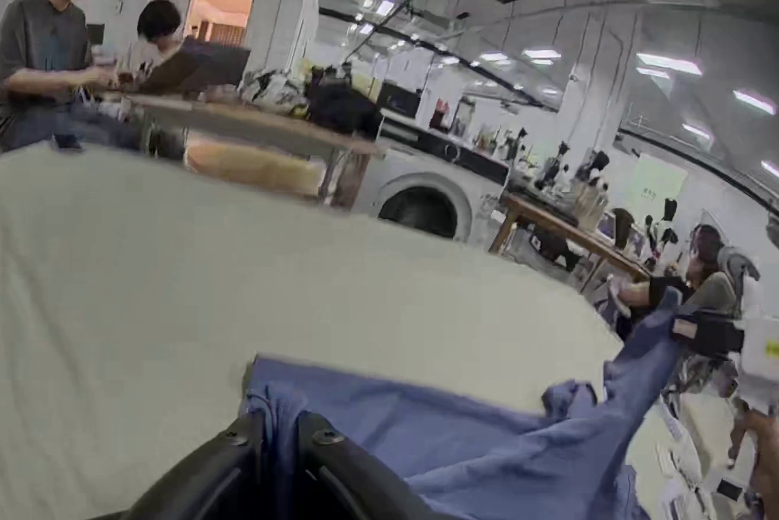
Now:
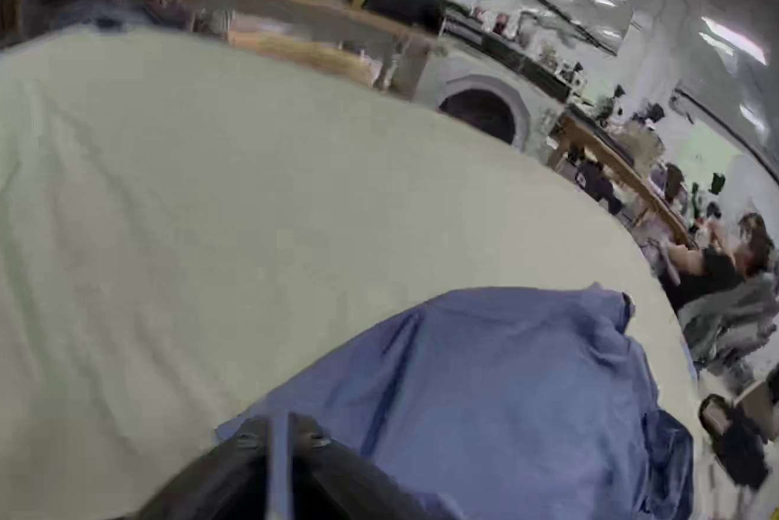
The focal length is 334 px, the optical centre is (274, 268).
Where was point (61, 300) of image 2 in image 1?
[19, 439]
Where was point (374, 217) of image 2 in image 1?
[287, 356]
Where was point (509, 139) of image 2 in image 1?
[452, 231]
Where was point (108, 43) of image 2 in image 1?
[67, 165]
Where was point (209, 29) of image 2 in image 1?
[166, 141]
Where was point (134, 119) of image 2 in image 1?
[80, 264]
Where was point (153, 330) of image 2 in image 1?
[89, 468]
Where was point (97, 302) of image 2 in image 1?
[46, 443]
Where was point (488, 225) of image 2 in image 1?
[409, 340]
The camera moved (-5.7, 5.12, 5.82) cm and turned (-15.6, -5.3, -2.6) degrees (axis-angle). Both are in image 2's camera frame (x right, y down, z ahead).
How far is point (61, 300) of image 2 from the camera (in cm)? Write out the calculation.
Match in image 1: (19, 439)
Lens distortion: too large to triangulate
Depth by eye ≈ 19.9 cm
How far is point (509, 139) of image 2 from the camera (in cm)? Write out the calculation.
Match in image 1: (452, 231)
Lens distortion: too large to triangulate
Depth by eye ≈ 105.3 cm
